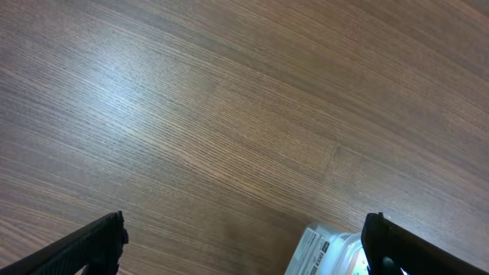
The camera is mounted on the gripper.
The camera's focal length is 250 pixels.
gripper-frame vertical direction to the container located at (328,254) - down
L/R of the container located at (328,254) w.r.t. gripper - right
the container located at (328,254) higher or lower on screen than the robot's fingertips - lower
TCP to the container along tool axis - 77 millimeters
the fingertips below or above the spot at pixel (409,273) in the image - above
